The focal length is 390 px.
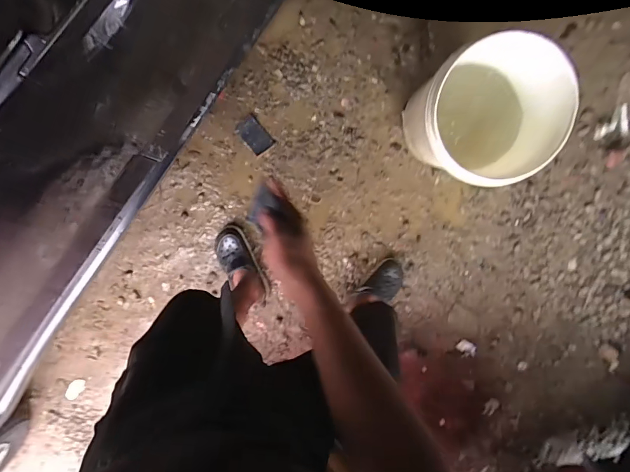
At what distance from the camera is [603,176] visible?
1152 mm

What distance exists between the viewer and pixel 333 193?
117.6cm

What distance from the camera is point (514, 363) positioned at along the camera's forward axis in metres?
1.25

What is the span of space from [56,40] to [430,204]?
102.3cm

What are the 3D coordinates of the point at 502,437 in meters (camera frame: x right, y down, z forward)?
(0.625, 0.674, 1.300)

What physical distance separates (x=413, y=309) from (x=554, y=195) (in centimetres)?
54.3

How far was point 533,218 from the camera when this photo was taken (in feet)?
3.88

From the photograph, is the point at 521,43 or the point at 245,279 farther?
the point at 245,279

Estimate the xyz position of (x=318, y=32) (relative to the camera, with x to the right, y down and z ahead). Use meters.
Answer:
(0.010, -0.572, 1.089)

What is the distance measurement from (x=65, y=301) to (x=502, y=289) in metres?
1.21

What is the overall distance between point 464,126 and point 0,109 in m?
0.94

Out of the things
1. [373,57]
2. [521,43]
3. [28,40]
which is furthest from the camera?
[373,57]

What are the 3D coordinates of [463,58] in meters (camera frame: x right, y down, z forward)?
(0.371, -0.444, 0.971)

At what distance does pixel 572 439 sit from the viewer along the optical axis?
131.5 cm

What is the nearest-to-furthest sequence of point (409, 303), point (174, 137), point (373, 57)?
point (174, 137) < point (373, 57) < point (409, 303)

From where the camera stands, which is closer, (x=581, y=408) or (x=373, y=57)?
(x=373, y=57)

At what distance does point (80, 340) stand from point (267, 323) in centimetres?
58.7

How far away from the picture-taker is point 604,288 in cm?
121.7

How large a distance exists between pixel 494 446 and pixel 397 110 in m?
1.15

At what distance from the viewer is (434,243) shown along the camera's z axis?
1.21 m

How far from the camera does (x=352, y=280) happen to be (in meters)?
1.22

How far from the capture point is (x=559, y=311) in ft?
4.04

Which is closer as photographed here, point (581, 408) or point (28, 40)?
point (28, 40)
